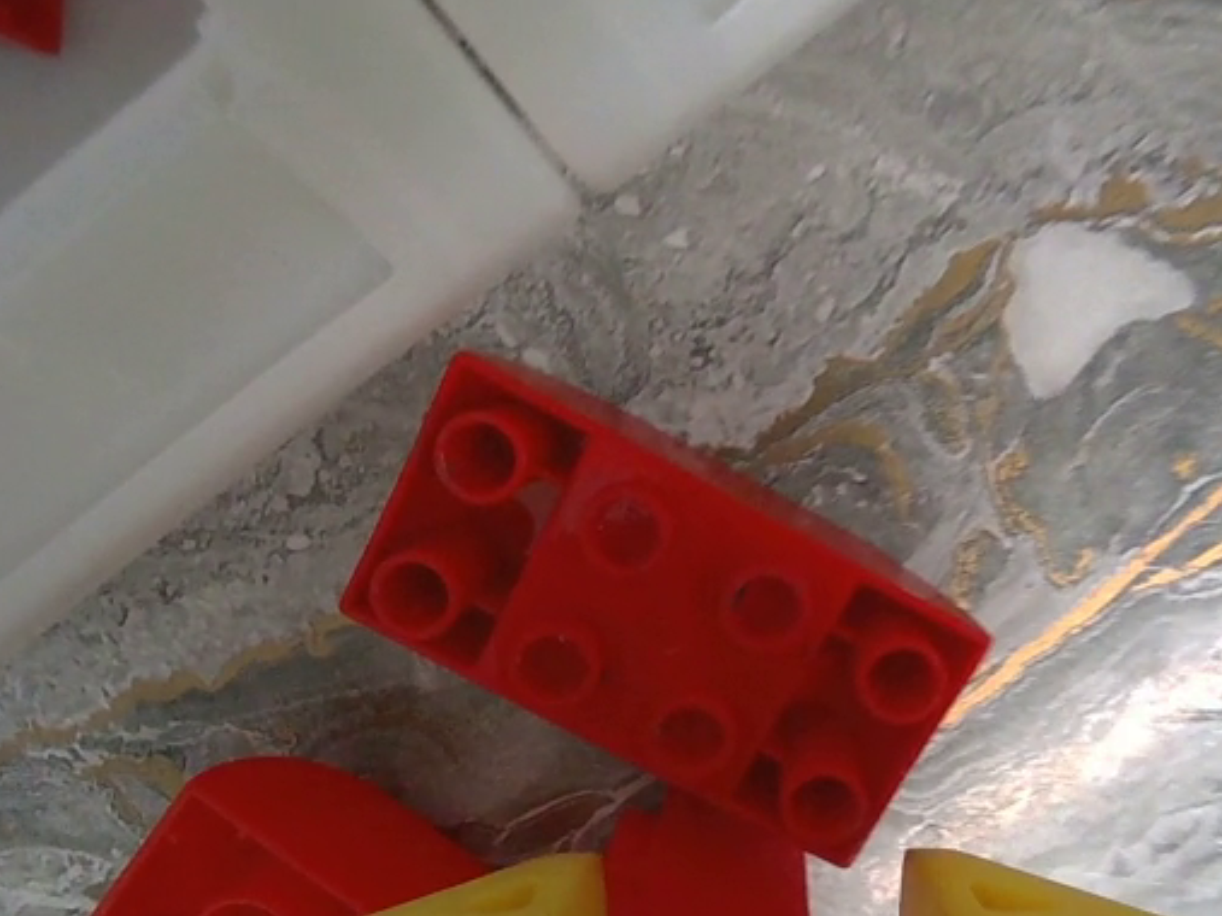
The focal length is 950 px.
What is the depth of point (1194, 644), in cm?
11.9
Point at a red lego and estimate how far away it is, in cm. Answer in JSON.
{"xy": [707, 888], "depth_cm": 10.6}
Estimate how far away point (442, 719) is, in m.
0.12
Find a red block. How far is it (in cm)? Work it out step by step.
Pixel: (562, 555)
Endpoints: (404, 472), (925, 741)
Apparent size = √((925 − 404)² + (741 − 472)²) = 586 px
True size ≈ 6.2 cm
Depth = focal length × true size ÷ apparent size = 950 × 6.2 ÷ 586 = 10.1 cm
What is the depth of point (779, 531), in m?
0.10
